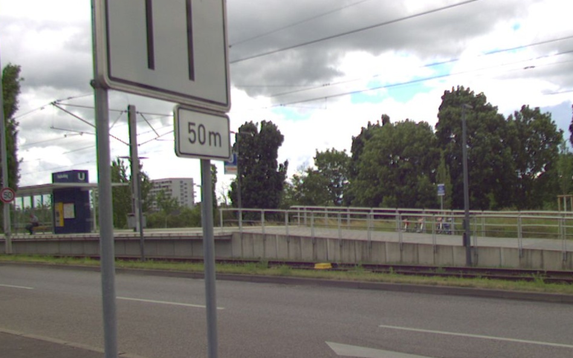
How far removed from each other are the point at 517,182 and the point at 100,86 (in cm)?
4495

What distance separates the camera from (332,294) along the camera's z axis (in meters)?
11.6

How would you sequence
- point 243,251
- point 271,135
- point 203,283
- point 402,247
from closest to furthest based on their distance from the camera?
point 203,283 < point 402,247 < point 243,251 < point 271,135

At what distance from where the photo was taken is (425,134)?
46.2 meters

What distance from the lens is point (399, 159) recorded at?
47.1m

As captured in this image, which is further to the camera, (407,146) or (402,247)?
(407,146)

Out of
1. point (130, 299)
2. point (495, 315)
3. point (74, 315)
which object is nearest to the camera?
point (495, 315)

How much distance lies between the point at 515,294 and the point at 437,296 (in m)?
1.37

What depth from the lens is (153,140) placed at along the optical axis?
32729 millimetres

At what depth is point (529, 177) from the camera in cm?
4841

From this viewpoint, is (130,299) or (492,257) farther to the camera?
(492,257)

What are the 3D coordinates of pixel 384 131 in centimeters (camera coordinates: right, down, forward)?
(735, -340, 4482)

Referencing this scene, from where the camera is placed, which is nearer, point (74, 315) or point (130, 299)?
point (74, 315)

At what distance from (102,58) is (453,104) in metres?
44.4

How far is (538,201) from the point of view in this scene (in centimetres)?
4718

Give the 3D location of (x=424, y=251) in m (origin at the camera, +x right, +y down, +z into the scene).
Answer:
(4.33, 2.21, 18.66)

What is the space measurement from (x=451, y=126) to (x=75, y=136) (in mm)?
25662

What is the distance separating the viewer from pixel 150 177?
179 ft

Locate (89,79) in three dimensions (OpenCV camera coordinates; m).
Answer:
(-1.09, -0.54, 3.47)

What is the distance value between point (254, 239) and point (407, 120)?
27.1 meters

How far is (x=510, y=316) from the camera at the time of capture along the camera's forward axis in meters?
8.40

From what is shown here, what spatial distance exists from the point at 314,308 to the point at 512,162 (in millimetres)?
36159

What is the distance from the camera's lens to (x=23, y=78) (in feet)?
92.8
